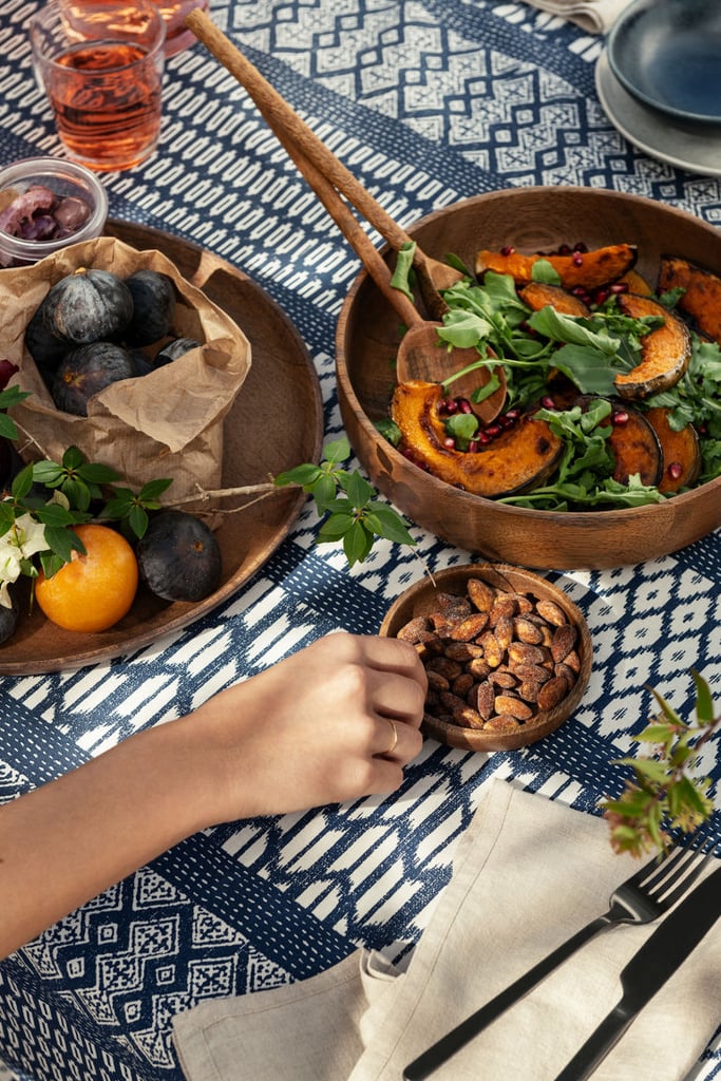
The small wooden bowl at (x=505, y=585) is roughly ten centimetres across.
The dark purple fig at (x=179, y=556) is roughly five centimetres across.
Taking its longest dimension, the roasted squash slice at (x=479, y=466) measures about nine centimetres.
Measured point to point, the roasted squash slice at (x=479, y=466) and the wooden serving spoon at (x=327, y=187) are twenty-one centimetres apart.
Along the camera's viewing axis, the dark purple fig at (x=179, y=556) is ninety-five centimetres out.
